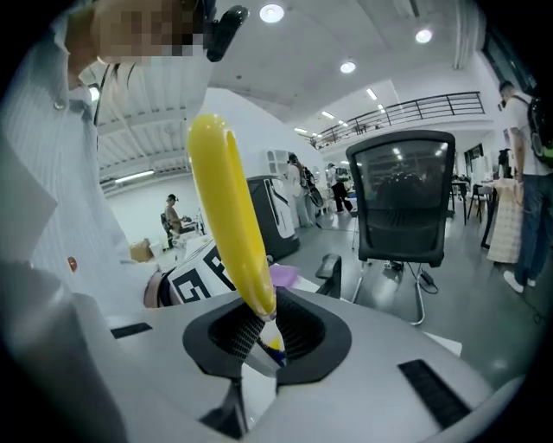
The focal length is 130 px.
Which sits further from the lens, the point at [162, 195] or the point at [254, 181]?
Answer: the point at [162, 195]
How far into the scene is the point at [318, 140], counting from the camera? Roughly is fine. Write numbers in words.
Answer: five hundred thirty-eight centimetres
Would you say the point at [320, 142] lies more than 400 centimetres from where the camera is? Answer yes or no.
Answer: yes
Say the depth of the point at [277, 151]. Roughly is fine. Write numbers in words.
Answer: two hundred eighty-two centimetres
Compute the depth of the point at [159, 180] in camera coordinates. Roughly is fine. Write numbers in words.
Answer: three hundred fourteen centimetres
